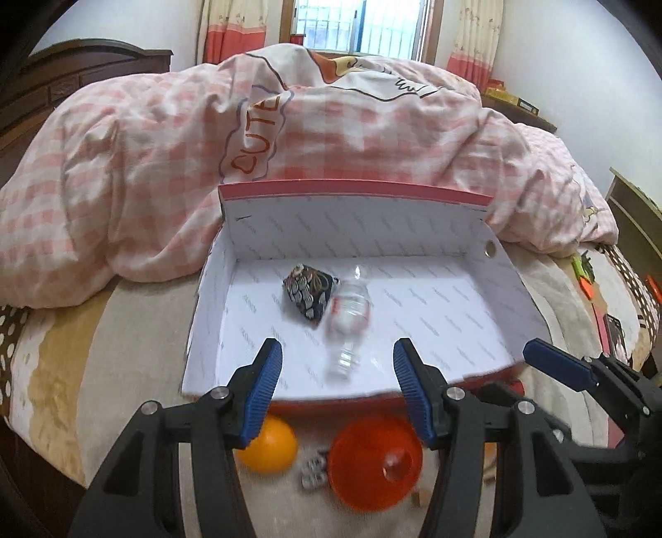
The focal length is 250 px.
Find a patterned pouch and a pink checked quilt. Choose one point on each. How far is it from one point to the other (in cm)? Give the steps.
Patterned pouch: at (308, 291), depth ~ 19.8 cm
Pink checked quilt: at (165, 157), depth ~ 16.9 cm
Difference across the image ~ 17.6 cm
Depth difference = 19.8 - 16.9 = 2.9 cm
Straight-line distance = sqrt(difference across the image**2 + depth difference**2) = sqrt(17.6**2 + 2.9**2) = 17.8 cm
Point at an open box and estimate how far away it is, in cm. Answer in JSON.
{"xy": [512, 298], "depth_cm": 20.5}
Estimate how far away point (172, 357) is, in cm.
17.3
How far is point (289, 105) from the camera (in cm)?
19.4
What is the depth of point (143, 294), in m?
0.212
